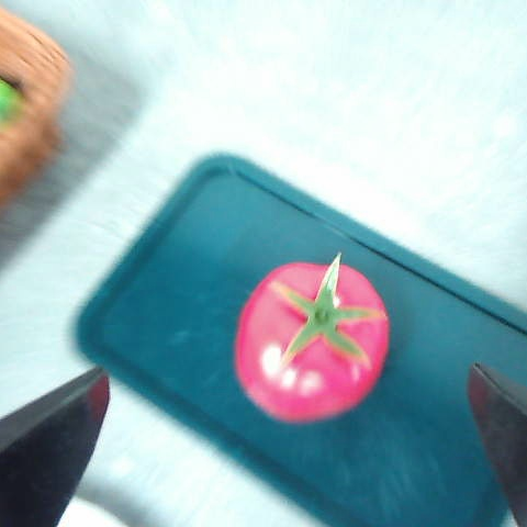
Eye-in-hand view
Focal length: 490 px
> left or right to line up w/ the tray at 192,286?
left
> How far ahead, along the approach direction, is the tray at 192,286 from the gripper fingers, in cm?
17.6 centimetres
> Range to the tomato at 311,340, in cm?
22.8 centimetres
> How much lateral travel brings the tool tip in line with the tomato at 311,340, in cm?
1.0 centimetres right
